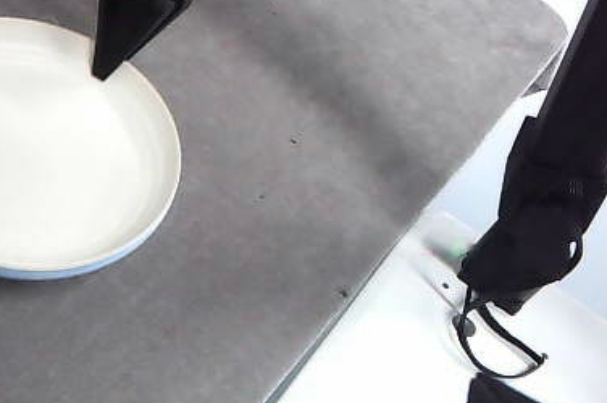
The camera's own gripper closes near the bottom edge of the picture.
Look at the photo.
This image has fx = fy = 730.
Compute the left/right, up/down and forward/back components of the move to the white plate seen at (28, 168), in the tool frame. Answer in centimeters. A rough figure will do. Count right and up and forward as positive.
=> (-12, -8, 40)
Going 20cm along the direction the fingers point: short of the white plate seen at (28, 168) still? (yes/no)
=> yes
